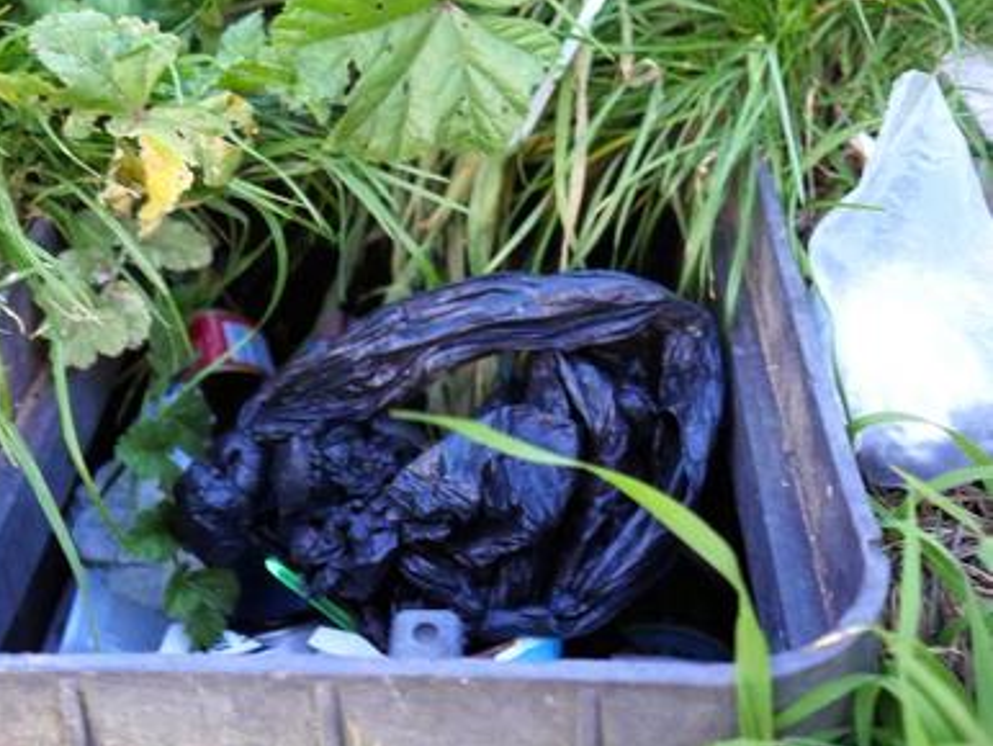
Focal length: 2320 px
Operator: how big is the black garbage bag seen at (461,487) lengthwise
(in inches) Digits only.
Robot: 9.8
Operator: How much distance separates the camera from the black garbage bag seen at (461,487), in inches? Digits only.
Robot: 40.3
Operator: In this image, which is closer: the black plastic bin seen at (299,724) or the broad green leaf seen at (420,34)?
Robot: black plastic bin
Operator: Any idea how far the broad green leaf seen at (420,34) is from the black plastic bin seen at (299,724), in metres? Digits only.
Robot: 0.309
